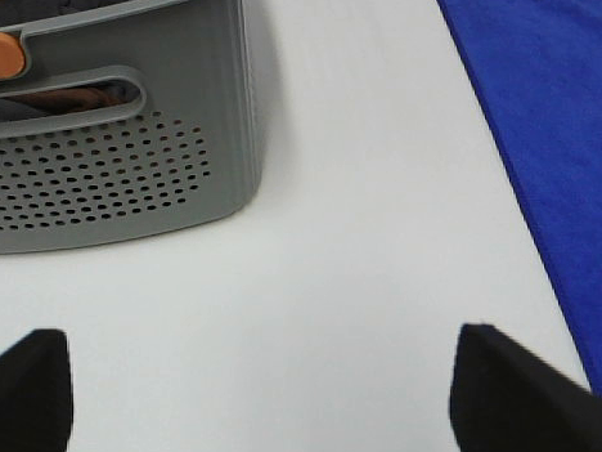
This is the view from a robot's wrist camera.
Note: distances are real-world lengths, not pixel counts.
- dist the point at (395, 404) to the point at (179, 16): 24 centimetres
- distance between the point at (468, 95) and the point at (585, 321): 21 centimetres
- the point at (353, 7) observed depth: 62 centimetres
- the point at (395, 404) depth (from camera): 37 centimetres
- nearer of the point at (179, 16) and the point at (458, 417): the point at (458, 417)
- depth at the point at (468, 95): 53 centimetres
- the point at (458, 417) distance from the point at (1, 349): 36 centimetres
